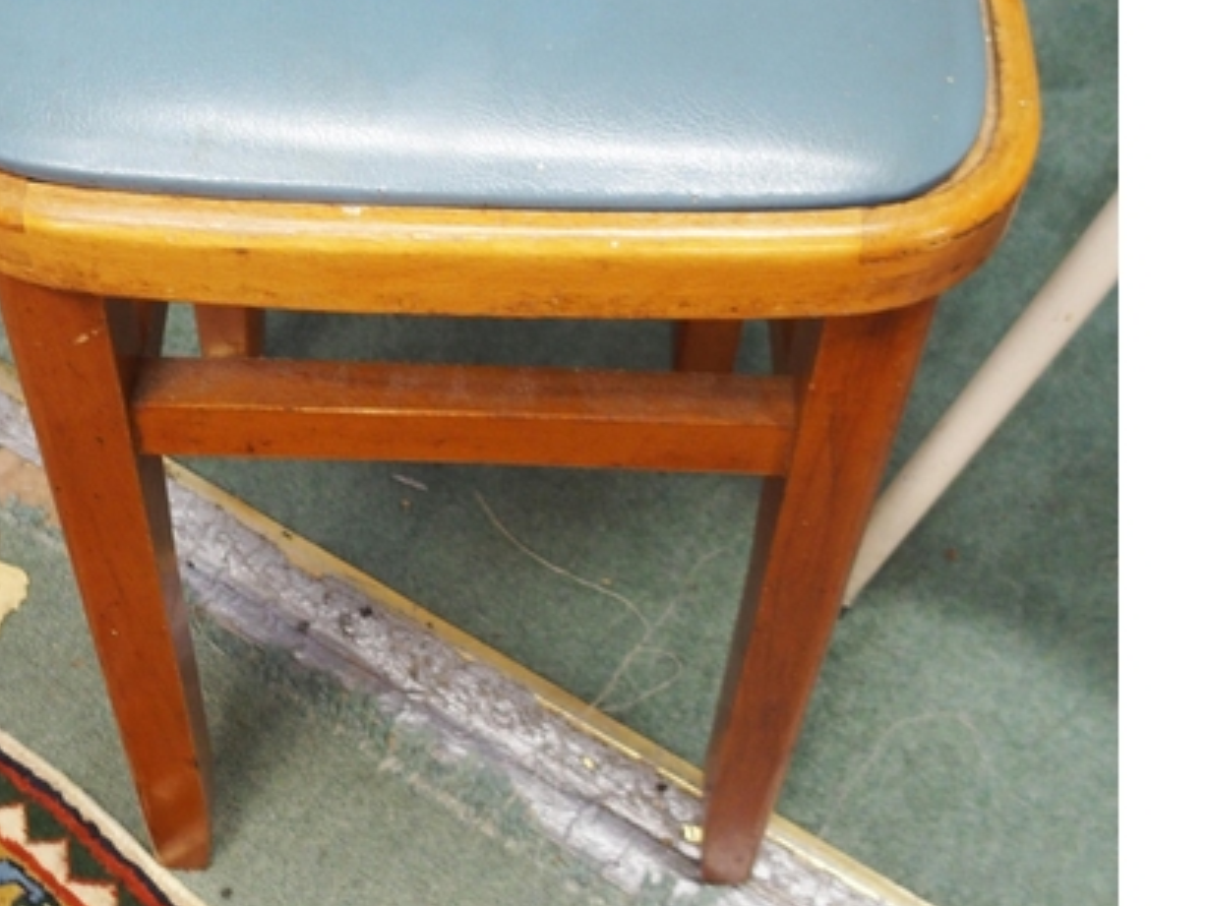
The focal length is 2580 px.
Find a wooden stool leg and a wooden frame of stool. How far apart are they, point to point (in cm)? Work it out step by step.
Wooden stool leg: pixel (116, 541), depth ≈ 93.3 cm
Wooden frame of stool: pixel (479, 408), depth ≈ 88.2 cm
Offset across the image ≈ 14.1 cm
Depth offset = 93.3 - 88.2 = 5.1 cm
Straight-line distance = √(offset across the image² + depth offset²) = √(14.1² + 5.1²) = 15.0 cm
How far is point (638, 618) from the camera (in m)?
1.215
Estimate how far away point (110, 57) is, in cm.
80.1
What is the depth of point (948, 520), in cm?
126.6
